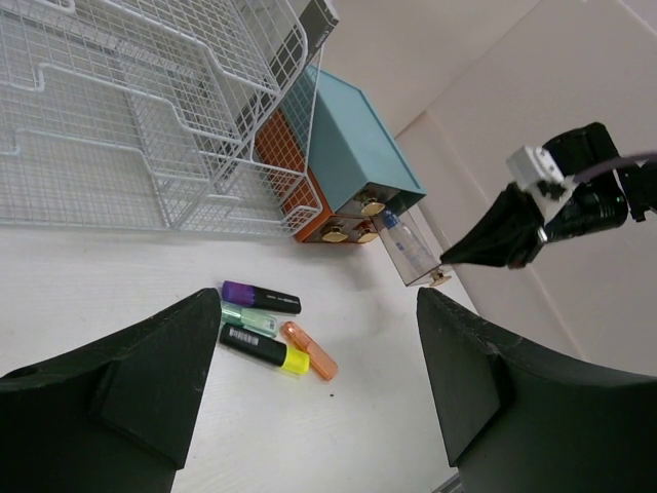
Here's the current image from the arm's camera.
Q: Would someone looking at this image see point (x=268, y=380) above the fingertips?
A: No.
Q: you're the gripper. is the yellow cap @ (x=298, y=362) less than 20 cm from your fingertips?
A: No
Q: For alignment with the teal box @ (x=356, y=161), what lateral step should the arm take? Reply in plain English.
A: Best guess: 4.0 cm to the right.
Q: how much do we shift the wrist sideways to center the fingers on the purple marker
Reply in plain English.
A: For the purple marker: 8.9 cm to the left.
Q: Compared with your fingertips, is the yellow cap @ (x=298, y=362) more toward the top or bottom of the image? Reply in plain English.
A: The yellow cap @ (x=298, y=362) is nearer the bottom of the image than the fingertips.
